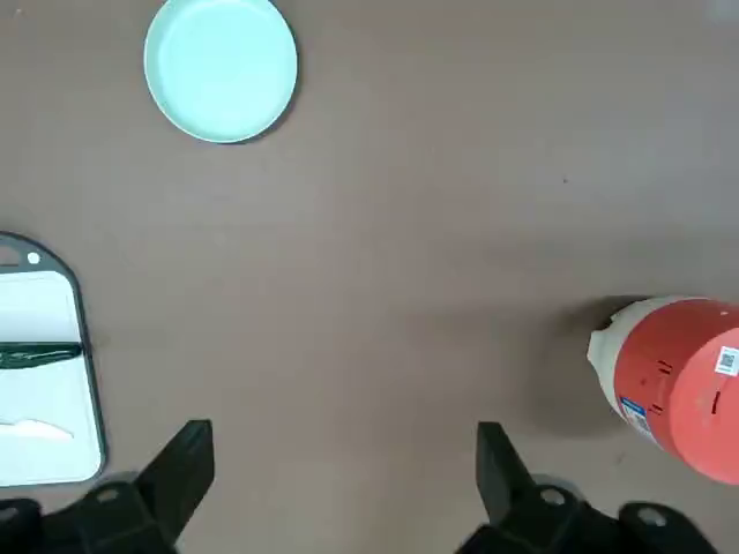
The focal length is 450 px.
Input: What's the spacing between the jaw tips and the cooker at (682,386) in cm?
Output: My estimate: 41.3 cm.
